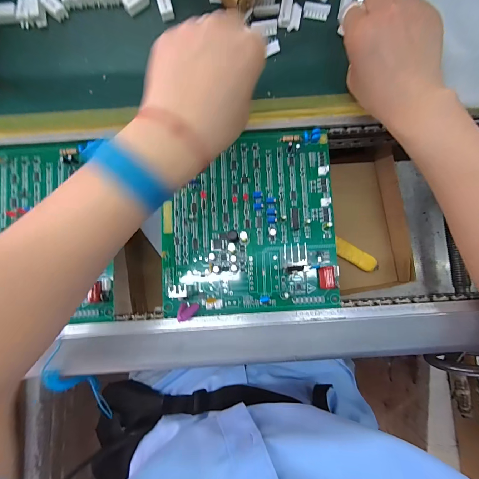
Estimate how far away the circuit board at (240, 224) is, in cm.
28.0
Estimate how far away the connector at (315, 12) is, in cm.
29.5
